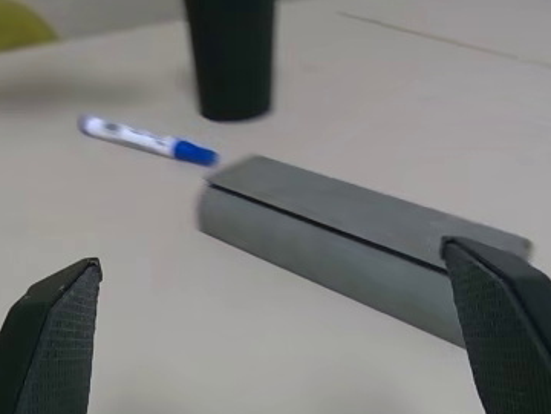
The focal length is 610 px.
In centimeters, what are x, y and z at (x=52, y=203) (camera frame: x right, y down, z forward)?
(-12.7, -0.2, 33.4)

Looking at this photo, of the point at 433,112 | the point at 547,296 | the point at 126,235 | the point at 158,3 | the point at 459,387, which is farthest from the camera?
the point at 158,3

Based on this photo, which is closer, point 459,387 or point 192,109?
point 459,387

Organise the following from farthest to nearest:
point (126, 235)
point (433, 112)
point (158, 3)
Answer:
point (158, 3) > point (433, 112) > point (126, 235)

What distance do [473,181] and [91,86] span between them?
332mm

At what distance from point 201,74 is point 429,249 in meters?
0.242

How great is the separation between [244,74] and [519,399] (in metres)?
0.343

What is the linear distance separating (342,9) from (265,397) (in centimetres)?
63.8

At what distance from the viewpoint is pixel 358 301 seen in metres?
0.258

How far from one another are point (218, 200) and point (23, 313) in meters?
0.197

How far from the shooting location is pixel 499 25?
0.690 metres

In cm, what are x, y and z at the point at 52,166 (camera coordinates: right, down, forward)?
(-14.2, -2.6, 37.5)

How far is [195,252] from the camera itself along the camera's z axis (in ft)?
0.973

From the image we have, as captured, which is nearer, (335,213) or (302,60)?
(335,213)

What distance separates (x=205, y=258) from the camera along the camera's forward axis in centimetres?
29.1

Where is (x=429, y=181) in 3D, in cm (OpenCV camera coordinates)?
(8.7, -1.4, 35.3)

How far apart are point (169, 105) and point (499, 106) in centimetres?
25.2

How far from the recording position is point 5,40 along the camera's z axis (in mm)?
972

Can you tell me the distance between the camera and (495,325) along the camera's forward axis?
0.106m

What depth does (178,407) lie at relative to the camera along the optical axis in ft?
0.686

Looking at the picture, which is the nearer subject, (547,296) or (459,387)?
(547,296)

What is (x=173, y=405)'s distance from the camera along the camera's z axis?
210 mm

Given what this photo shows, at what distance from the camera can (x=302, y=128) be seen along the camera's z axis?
42.7 cm
